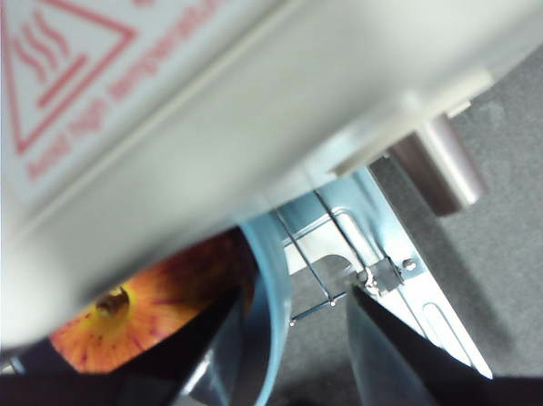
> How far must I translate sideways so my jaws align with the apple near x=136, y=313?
left by 4.9 centimetres
